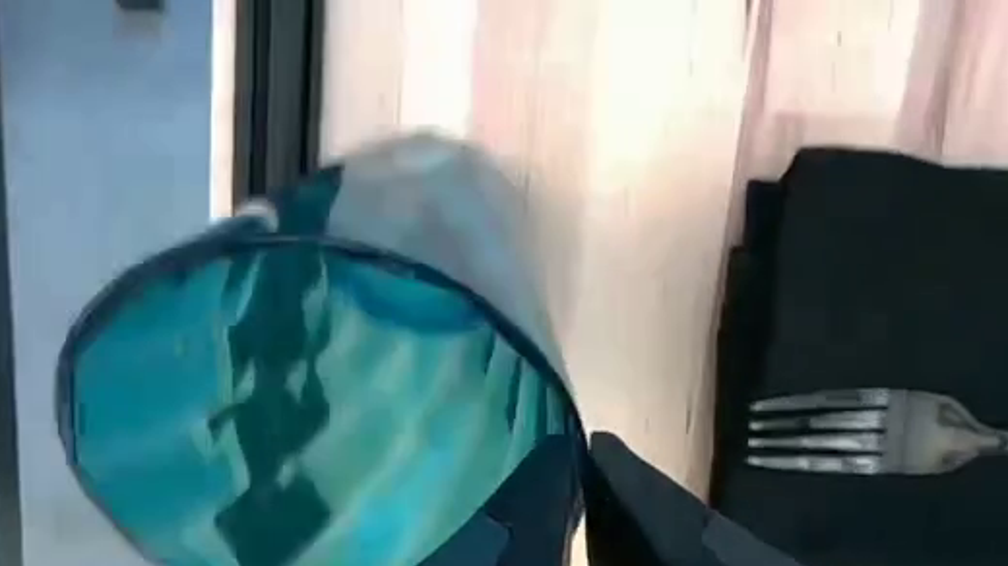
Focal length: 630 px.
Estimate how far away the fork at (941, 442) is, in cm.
19.3
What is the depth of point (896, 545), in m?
0.189
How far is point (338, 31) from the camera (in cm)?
20.7
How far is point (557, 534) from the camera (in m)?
0.069
